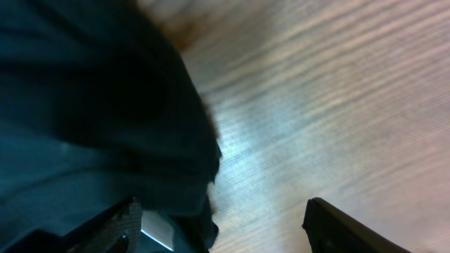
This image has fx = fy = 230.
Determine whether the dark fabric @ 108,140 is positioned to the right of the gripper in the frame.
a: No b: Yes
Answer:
a
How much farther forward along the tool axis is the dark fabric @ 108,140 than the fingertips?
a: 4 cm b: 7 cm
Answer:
b
